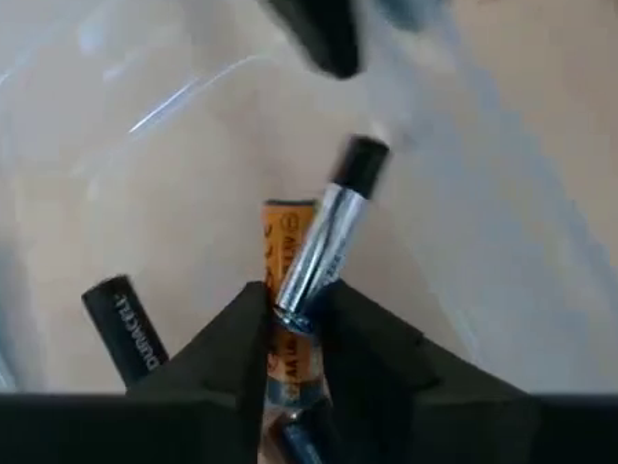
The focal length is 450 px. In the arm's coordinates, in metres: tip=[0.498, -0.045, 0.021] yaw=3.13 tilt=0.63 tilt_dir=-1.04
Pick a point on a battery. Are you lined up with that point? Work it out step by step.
Battery: pixel (320, 260)
Going straight down, the gripper lands at: (298, 303)
Offset right in the picture: about 0.009 m
Offset up in the picture: about 0.008 m
Picture right, in the arm's axes = (cos(yaw), sin(yaw)) = (cos(3.13), sin(3.13)) = (-1.000, 0.012)
Picture up, in the arm's axes = (-sin(yaw), cos(yaw)) = (-0.012, -1.000)
Move = offset right * picture right + offset up * picture up = 0.009 * (-1.000, 0.012) + 0.008 * (-0.012, -1.000) = (-0.009, -0.008) m
Goal = tip + move = (0.498, -0.045) + (-0.009, -0.008) = (0.489, -0.053) m
Length of the move = sqrt((-0.009)^2 + (-0.008)^2) = 0.012 m
Lined up (within 0.02 m)? 0.012 < 0.02, so yes
